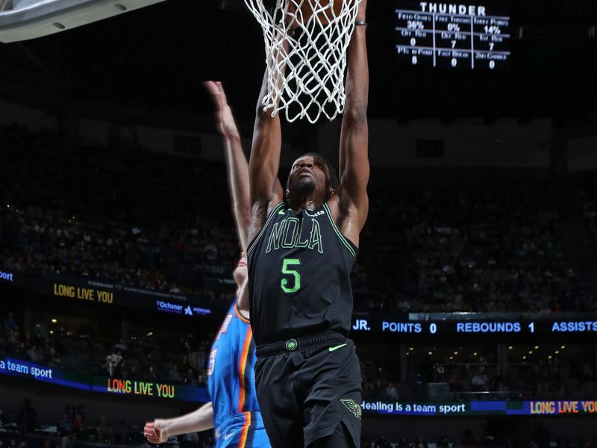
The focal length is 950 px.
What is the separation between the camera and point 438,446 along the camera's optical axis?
23.0 meters

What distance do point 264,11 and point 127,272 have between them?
18935mm

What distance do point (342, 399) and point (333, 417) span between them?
9 centimetres

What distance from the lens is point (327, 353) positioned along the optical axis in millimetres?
3492

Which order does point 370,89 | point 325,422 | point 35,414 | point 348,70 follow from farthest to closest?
point 370,89
point 35,414
point 348,70
point 325,422

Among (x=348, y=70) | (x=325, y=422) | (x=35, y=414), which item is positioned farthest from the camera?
(x=35, y=414)

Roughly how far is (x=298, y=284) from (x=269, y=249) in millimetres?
222

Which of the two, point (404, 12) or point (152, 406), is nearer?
point (404, 12)

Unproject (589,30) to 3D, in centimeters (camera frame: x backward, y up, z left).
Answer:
(-2475, 500, -753)

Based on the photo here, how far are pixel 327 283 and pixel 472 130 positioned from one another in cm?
2766

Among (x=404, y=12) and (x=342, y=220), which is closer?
(x=342, y=220)

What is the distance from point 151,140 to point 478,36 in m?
11.8

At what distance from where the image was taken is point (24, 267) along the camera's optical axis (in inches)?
804

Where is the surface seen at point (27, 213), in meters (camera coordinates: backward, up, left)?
(-22.27, 0.25, 6.32)

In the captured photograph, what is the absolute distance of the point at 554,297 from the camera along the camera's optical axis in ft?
83.3

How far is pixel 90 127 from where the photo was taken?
2750 cm

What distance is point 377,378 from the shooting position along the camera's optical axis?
85.4 ft

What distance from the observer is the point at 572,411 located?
22.9 meters

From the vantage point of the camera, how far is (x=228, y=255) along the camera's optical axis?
2564 centimetres

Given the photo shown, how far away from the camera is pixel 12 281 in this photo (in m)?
20.1

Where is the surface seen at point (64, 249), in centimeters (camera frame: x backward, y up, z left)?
(-2198, -59, 539)

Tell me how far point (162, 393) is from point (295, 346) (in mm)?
18213

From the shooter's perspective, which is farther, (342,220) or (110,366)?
(110,366)
